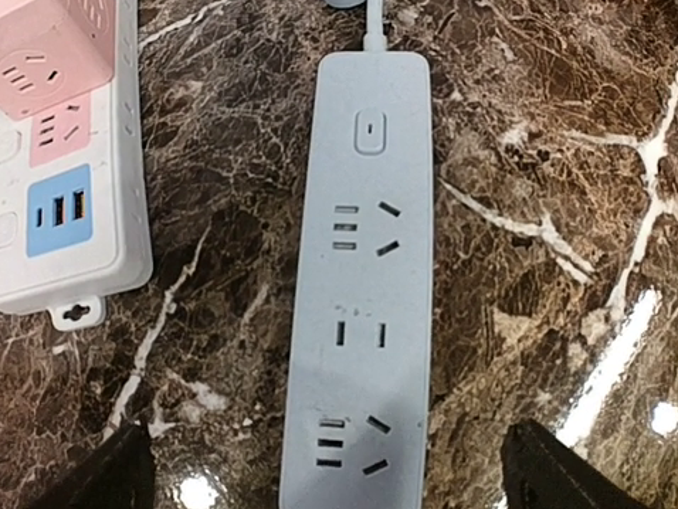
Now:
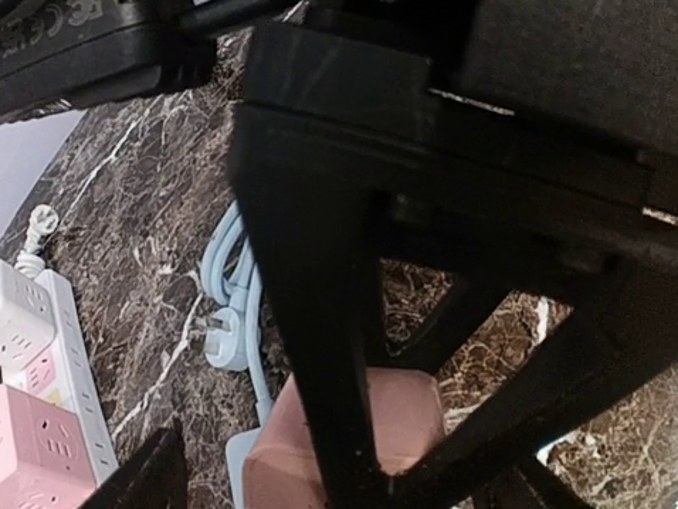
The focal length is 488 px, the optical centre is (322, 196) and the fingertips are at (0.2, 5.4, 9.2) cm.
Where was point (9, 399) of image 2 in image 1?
out of view
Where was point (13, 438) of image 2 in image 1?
out of view
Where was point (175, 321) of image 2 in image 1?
out of view
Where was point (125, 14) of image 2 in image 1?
out of view
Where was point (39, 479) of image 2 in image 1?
[56, 28]
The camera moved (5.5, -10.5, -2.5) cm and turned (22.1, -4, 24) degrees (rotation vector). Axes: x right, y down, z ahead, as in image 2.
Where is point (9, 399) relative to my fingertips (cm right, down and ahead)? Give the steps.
Same point in image 1: out of view, so can't triangulate
Depth ≈ 21.6 cm
Right of the camera ≈ -17.5 cm
Down from the camera ≈ 11.3 cm
Offset = (right, down, depth) - fingertips = (-17.5, 11.3, 21.6) - (0.2, 5.4, 9.2) = (-17.7, 5.9, 12.4) cm
If I closed now, would that point be between the fingertips? no
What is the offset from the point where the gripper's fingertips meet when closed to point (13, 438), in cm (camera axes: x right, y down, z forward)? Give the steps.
Same point in image 1: out of view, so can't triangulate
Depth ≈ 19.6 cm
Right of the camera ≈ -16.1 cm
Down from the camera ≈ 12.6 cm
Offset = (right, down, depth) - fingertips = (-16.1, 12.6, 19.6) - (0.2, 5.4, 9.2) = (-16.3, 7.2, 10.4) cm
If I closed now, would that point be between the fingertips? no
